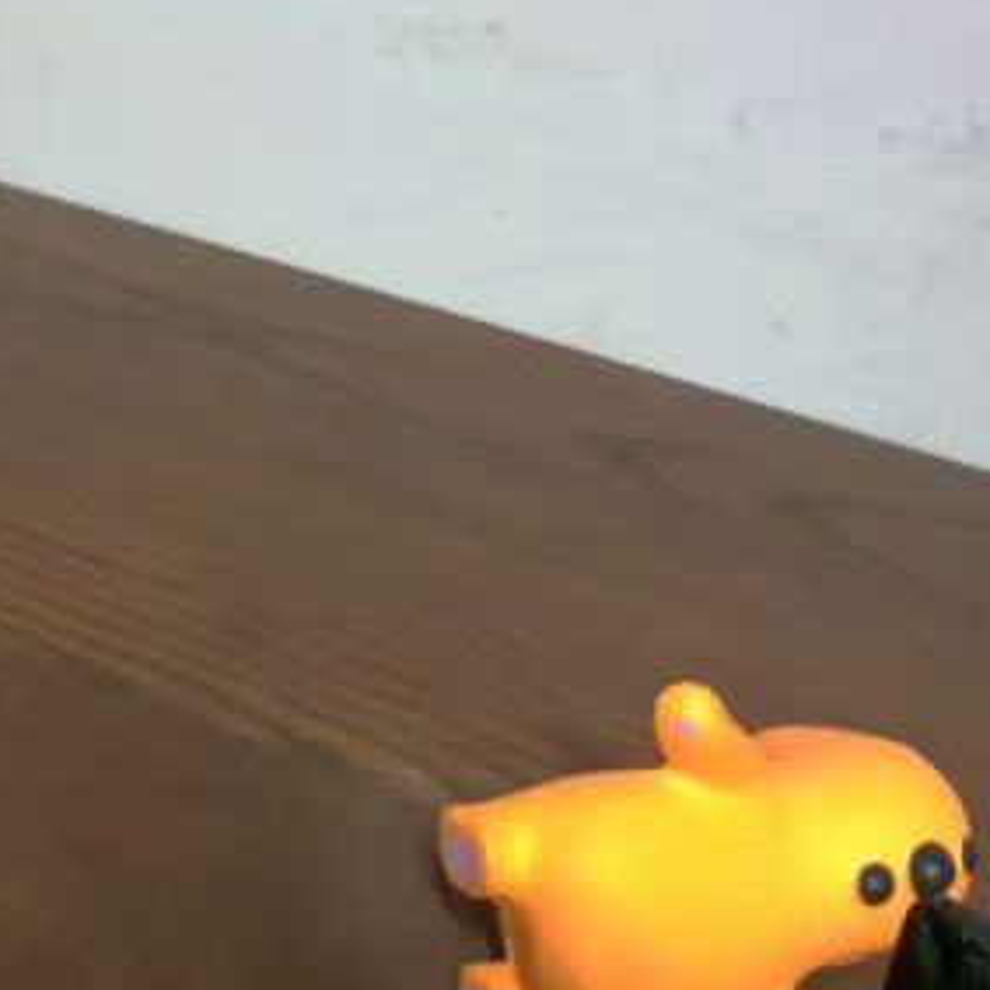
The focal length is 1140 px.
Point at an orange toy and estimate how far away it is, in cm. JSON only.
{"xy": [704, 876], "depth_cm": 24.5}
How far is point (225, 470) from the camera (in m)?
0.463
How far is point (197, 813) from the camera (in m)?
0.318
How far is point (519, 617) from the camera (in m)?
0.415
